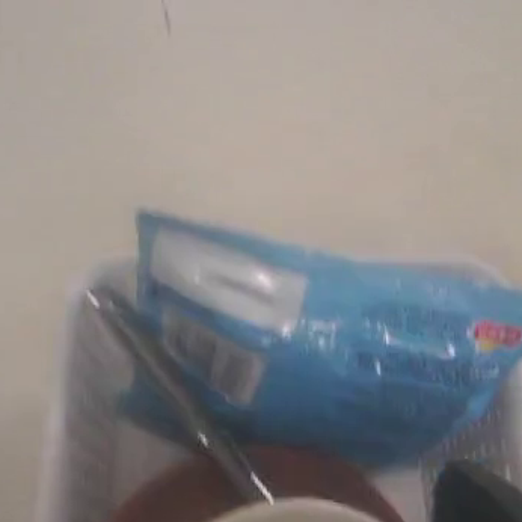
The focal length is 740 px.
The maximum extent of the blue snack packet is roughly 11.0 centimetres.
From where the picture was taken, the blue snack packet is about 22.5 centimetres away.
